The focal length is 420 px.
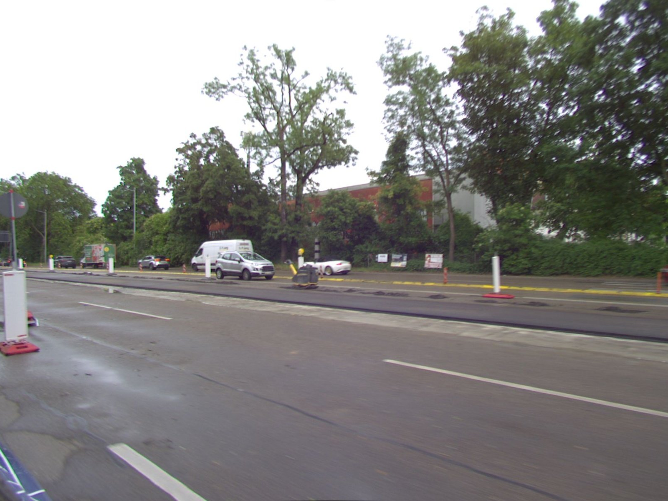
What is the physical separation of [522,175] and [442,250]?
7.10m

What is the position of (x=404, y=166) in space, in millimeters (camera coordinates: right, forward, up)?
(5002, 29473, 5776)

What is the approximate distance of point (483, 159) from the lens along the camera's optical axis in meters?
25.1

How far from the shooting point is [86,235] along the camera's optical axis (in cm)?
7197

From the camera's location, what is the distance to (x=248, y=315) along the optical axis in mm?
10155

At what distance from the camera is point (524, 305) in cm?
1068

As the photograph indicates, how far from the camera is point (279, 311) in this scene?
441 inches

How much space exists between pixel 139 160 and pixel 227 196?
98.2ft

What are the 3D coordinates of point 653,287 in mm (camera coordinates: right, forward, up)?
(11546, 15092, -1317)

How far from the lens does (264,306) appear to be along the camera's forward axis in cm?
1232

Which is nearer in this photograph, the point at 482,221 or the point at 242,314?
the point at 242,314

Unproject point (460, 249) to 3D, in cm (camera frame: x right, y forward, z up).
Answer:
(833, 2744, 7)

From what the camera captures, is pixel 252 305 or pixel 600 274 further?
pixel 600 274

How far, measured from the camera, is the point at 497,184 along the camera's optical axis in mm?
24418

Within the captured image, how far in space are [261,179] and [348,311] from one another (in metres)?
27.7

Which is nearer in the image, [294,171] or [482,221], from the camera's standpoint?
[482,221]

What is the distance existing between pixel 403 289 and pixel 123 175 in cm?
5314

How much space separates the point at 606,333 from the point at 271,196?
32.5 meters

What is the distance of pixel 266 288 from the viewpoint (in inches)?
698

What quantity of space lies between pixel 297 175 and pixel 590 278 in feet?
80.2

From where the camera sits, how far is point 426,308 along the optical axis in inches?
422

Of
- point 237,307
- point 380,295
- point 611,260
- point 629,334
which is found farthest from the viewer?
point 611,260

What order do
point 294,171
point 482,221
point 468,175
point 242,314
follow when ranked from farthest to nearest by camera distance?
point 294,171 > point 482,221 > point 468,175 > point 242,314
